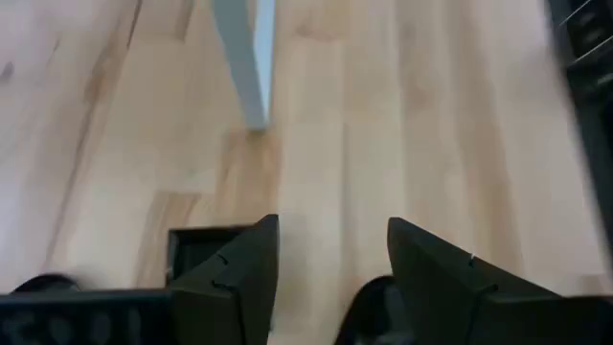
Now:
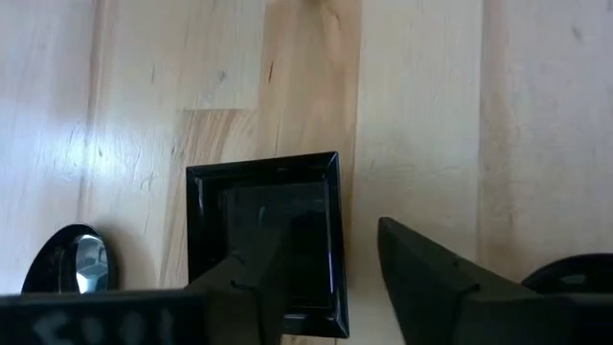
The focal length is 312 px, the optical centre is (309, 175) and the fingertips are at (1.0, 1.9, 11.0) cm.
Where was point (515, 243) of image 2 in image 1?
[357, 272]
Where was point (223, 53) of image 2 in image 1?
[193, 158]
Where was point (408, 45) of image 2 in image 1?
[307, 170]
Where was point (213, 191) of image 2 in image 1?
[182, 245]
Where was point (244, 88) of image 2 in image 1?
[207, 181]
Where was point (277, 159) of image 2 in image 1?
[230, 225]
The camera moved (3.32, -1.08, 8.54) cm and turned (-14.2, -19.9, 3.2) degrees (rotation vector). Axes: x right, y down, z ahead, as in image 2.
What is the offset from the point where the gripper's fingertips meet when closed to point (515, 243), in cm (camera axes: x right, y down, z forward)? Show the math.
In image 1: (357, 272)
Lens distortion: small
Corrected for the turn = (357, 272) rotated by (14.2, 19.9, -3.2) degrees = (478, 192)
Parallax in y = 192 − 243 = -51 px
Pixels from centre = 192 − 175 = 17 px
Depth = (focal length × move down − pixels from centre × move ahead) ÷ parallax = (312 × (-1.08) − 17 × 8.54) ÷ (-51) = (-336.96 − 145.18) ÷ (-51) = -482.14 ÷ (-51) = 9.5 cm
Right of the camera ≈ 6.4 cm
Down from the camera ≈ 2.1 cm
Offset = (right, down, depth) − fingertips = (6.4, 2.1, 9.5) − (1.0, 1.9, 11.0) = (5.4, 0.2, -1.5) cm
Between the fingers? no
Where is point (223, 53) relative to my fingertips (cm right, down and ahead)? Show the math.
In image 1: (193, 158)
Lens distortion: small
Corrected for the turn = (193, 158) rotated by (14.2, 19.9, -3.2) degrees = (302, 84)
Parallax in x = 302 − 223 = 79 px
Pixels from centre = 302 − 309 = -7 px
Depth = (focal length × move right − pixels from centre × move ahead) ÷ parallax = (312 × 3.32 − (-7) × 8.54) ÷ 79 = (1035.84 − (-59.78)) ÷ 79 = 1095.62 ÷ 79 = 13.9 cm
Right of the camera = (x − centre x) × depth ÷ focal length = (223 − 309) × 13.9 ÷ 312 = -3.8 cm
Down from the camera = (y − centre y) × depth ÷ focal length = (53 − 175) × 13.9 ÷ 312 = -5.4 cm
Offset = (right, down, depth) − fingertips = (-3.8, -5.4, 13.9) − (1.0, 1.9, 11.0) = (-4.8, -7.3, 2.9) cm
Between the fingers? no
